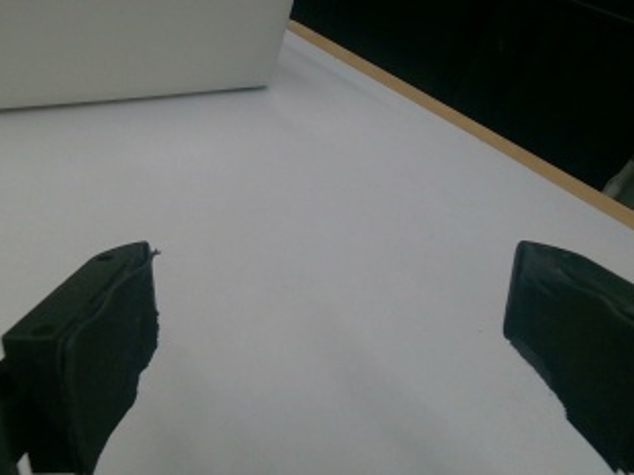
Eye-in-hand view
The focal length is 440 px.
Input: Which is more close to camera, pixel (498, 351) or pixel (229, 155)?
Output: pixel (498, 351)
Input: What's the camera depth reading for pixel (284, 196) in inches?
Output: 10.9 inches
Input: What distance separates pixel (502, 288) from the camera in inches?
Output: 10.4 inches
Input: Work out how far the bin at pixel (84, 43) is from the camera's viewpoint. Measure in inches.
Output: 10.6 inches
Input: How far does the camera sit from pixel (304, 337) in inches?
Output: 7.8 inches
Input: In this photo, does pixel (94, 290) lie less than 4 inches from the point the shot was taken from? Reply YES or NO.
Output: YES
